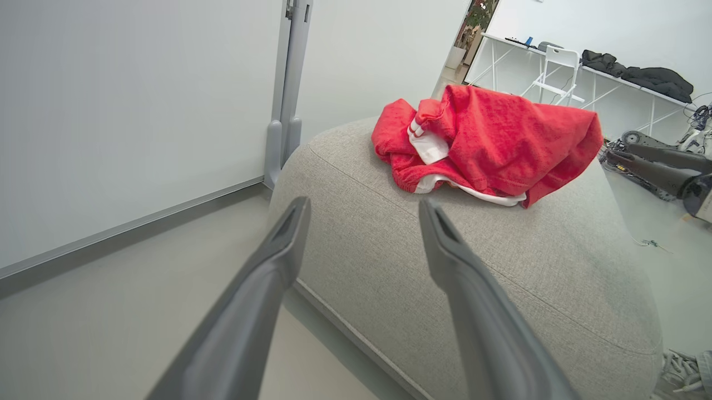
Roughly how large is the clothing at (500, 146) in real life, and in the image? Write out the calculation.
Actual size ~ 26.7 cm
Opposite edges: (374, 130), (591, 159)
Size in the image = sqrt((591 - 374)**2 + (159 - 130)**2) = 219 px
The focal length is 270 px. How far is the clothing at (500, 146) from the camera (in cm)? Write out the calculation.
Distance = focal length * actual size / size in the image = 270 * 26.7 / 219 = 32.9 cm
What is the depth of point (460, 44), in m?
4.283
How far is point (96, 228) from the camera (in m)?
0.457
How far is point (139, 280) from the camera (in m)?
0.489
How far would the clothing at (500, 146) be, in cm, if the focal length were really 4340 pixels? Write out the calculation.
Distance = focal length * actual size / size in the image = 4340 * 26.7 / 219 = 529.1 cm
